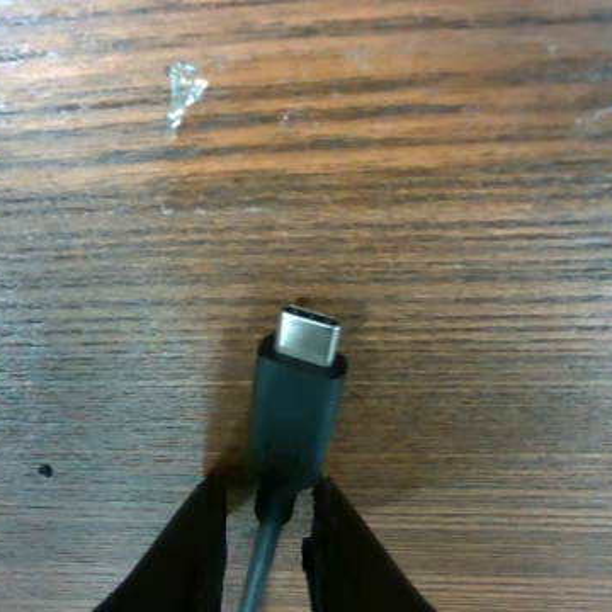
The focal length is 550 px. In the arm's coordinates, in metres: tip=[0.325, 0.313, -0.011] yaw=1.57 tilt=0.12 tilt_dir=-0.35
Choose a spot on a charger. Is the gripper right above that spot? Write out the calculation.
Charger: at (298, 400)
Spot straight below the gripper: (268, 507)
Offset right in the image ≈ 0.004 m
Offset up in the image ≈ 0.026 m
Image right, in the arm's axes = (cos(yaw), sin(yaw)) = (cos(1.57), sin(1.57)) = (0.001, 1.000)
Image up, in the arm's axes = (-sin(yaw), cos(yaw)) = (-1.000, 0.001)
Move = offset right × image right + offset up × image up = 0.004 × (0.001, 1.000) + 0.026 × (-1.000, 0.001) = (-0.026, 0.004) m
Target = tip + move = (0.325, 0.313) + (-0.026, 0.004) = (0.299, 0.317) m
Length of the move = √((-0.026)² + 0.004²) = 0.026 m
Lined up (within 0.02 m)? 0.026 ≥ 0.02, so no
